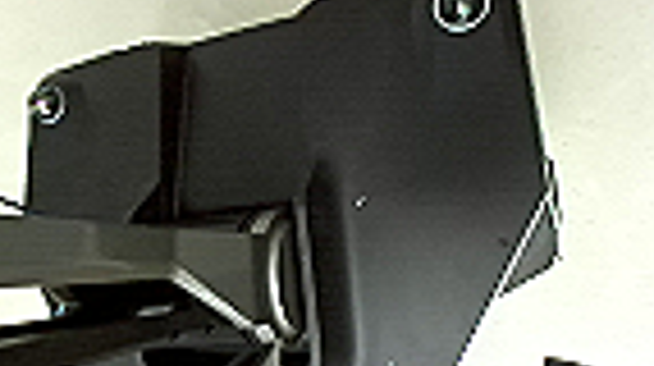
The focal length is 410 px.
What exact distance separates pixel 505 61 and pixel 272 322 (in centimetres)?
31.5

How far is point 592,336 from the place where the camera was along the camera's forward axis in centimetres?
57.1

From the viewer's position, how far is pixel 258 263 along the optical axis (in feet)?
1.12

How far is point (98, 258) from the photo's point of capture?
0.24 m

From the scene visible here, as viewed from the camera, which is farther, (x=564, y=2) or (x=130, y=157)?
(x=564, y=2)

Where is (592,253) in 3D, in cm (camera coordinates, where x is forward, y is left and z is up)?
(58.1, -38.5, -10.3)

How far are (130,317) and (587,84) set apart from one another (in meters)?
0.65

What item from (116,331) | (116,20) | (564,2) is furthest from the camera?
(116,20)

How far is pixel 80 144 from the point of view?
21.74 inches

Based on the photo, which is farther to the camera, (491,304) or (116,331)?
(491,304)

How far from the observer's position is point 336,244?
0.40 meters

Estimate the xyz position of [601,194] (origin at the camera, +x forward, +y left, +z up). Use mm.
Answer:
(583, -399, -17)

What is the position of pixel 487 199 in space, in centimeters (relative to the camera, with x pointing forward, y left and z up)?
(37.3, -14.7, -1.5)

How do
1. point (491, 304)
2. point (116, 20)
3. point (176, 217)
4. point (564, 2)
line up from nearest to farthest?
point (491, 304) < point (176, 217) < point (564, 2) < point (116, 20)

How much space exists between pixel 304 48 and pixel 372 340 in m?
0.31

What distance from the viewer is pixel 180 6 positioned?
2.752 feet

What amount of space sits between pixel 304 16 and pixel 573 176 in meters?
0.45

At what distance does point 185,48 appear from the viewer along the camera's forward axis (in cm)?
56.2

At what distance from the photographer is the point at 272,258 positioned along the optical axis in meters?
0.35

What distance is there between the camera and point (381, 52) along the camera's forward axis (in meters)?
0.42

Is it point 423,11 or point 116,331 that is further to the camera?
point 423,11

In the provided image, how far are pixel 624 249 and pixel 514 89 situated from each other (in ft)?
1.19

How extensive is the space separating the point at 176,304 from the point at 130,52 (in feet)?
1.22
